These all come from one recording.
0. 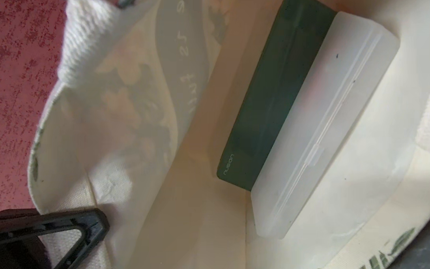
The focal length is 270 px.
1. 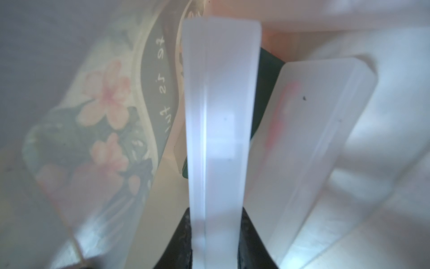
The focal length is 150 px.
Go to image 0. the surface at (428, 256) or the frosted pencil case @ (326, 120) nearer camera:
the surface at (428, 256)
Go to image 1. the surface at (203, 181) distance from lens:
7.2 centimeters
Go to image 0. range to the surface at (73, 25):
12.8 centimeters
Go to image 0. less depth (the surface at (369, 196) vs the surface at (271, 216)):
the surface at (369, 196)
